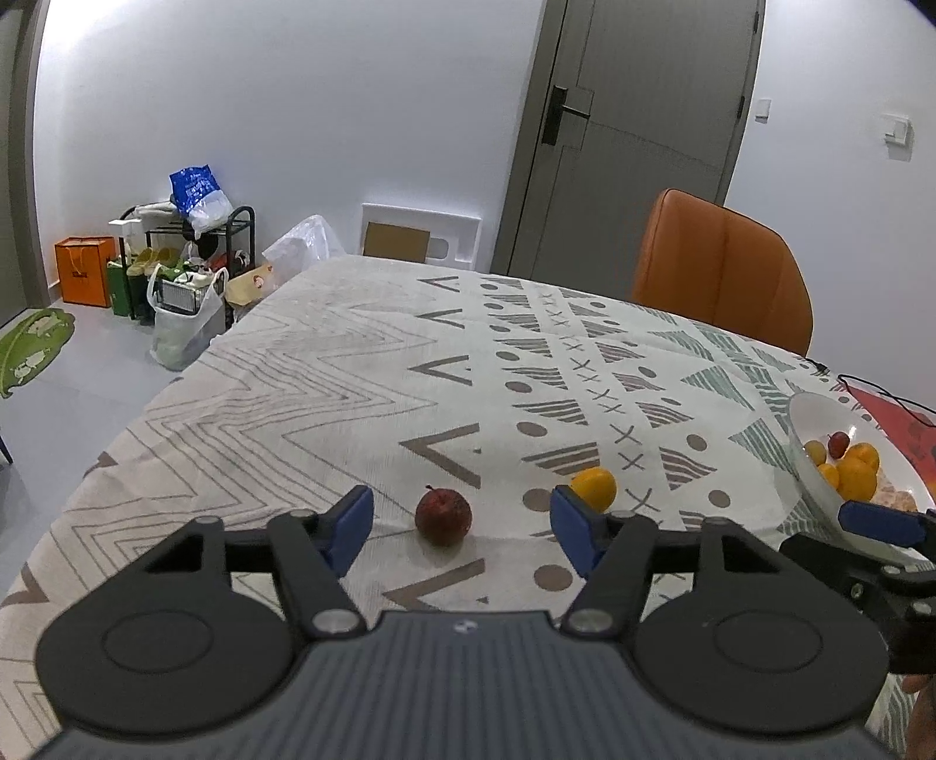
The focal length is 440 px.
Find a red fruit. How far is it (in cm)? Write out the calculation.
Pixel: (443, 513)
Endpoints: (416, 508), (470, 526)
Apparent size = sqrt((470 - 416)^2 + (526 - 508)^2) = 57 px
True size: about 2.5 cm
Depth = focal length * true size / apparent size = 440 * 2.5 / 57 = 19.3 cm
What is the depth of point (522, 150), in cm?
141.4
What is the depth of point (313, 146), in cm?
140.2
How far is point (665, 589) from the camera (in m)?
0.178
